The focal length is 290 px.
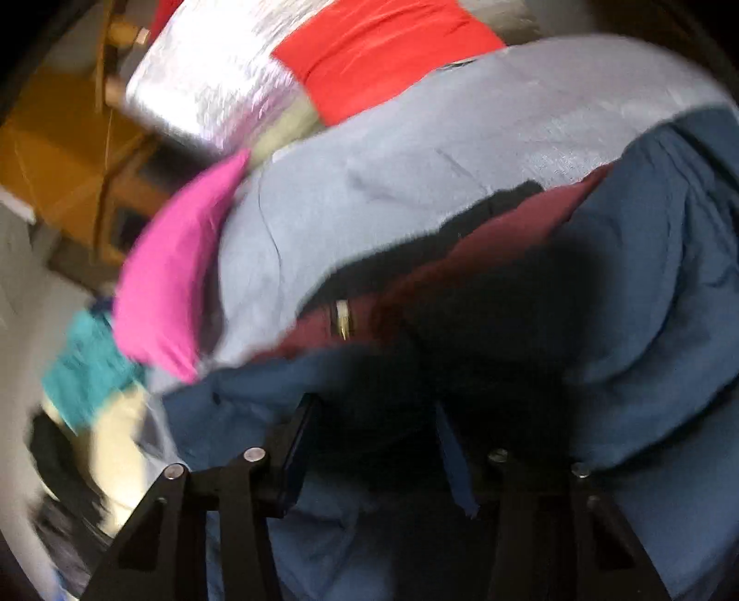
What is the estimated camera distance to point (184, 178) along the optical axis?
635 mm

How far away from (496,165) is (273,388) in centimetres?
21.2

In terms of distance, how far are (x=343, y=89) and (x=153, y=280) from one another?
1.538ft

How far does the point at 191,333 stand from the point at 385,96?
500mm

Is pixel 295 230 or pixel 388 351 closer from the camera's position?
pixel 388 351

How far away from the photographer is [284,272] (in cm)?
34.4

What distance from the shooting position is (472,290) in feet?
0.368

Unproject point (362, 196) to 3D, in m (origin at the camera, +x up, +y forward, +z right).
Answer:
(0.139, 0.284, -0.011)

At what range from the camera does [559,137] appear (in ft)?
0.471

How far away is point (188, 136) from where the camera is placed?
562mm

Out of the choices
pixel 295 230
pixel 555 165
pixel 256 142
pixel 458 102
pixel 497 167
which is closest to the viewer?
pixel 555 165

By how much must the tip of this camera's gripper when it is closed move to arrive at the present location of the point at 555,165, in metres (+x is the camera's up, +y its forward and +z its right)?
(0.145, 0.011, 0.123)

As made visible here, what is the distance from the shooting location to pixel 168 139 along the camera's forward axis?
0.548 meters

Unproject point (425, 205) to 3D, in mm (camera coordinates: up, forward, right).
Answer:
(98, 214, 42)

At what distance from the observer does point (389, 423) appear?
112 mm

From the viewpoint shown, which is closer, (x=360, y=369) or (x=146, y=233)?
(x=360, y=369)

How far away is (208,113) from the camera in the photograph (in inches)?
20.51

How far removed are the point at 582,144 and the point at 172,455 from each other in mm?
750

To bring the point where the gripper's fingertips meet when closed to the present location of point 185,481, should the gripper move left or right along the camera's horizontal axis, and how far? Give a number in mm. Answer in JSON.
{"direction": "left", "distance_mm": 54}

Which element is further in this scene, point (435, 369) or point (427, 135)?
point (427, 135)

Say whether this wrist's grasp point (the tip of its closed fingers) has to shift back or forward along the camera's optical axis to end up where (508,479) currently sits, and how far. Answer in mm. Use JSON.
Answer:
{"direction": "back", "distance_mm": 70}

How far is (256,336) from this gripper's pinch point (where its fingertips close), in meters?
0.252

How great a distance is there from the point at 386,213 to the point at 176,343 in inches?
13.53

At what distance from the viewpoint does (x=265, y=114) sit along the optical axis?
0.575m

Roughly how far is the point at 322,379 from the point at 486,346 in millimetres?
68

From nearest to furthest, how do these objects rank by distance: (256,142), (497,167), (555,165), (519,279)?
(519,279) → (555,165) → (497,167) → (256,142)

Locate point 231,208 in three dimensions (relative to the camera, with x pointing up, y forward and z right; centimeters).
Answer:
(19.8, 40.8, -23.9)
